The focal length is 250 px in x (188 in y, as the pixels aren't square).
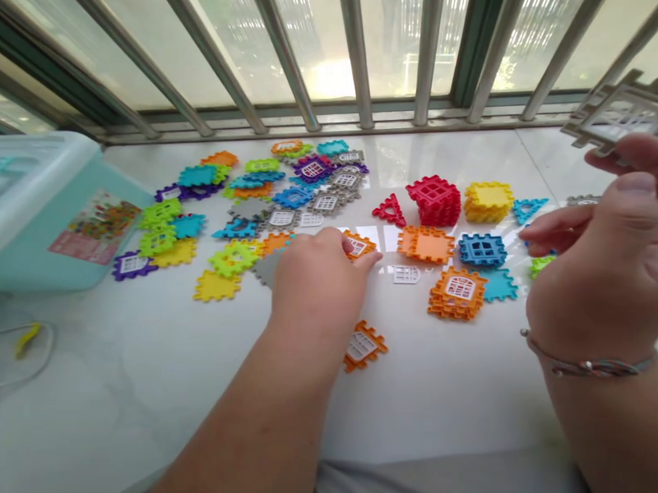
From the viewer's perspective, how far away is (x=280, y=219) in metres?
0.39

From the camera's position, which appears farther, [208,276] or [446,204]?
[208,276]

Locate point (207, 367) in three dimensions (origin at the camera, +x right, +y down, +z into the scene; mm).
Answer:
(-124, 170, 311)

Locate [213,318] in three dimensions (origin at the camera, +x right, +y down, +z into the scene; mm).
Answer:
(-128, 110, 336)

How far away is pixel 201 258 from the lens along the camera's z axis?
385 mm

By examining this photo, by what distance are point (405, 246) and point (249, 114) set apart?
407 millimetres

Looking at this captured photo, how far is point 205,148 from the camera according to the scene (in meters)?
0.54

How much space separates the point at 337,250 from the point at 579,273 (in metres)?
0.18

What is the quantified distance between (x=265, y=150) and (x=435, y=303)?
1.522ft

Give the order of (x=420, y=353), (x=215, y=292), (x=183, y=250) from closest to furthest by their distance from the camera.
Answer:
(x=420, y=353) < (x=215, y=292) < (x=183, y=250)

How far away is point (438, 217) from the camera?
302 millimetres

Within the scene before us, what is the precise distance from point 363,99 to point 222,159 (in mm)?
273

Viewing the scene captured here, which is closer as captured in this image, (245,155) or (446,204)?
(446,204)

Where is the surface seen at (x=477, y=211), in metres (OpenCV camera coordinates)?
(0.196, -0.063, 0.304)

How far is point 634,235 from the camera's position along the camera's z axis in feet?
0.27

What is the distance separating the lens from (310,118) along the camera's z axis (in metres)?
0.47

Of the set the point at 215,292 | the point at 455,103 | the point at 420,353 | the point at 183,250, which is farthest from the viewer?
the point at 455,103

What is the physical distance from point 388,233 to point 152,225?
0.33m

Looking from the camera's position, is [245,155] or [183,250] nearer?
[183,250]

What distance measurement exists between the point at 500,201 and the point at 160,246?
456 millimetres

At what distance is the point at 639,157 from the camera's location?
99 mm

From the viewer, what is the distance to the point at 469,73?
0.39 meters

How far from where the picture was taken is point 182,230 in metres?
0.41
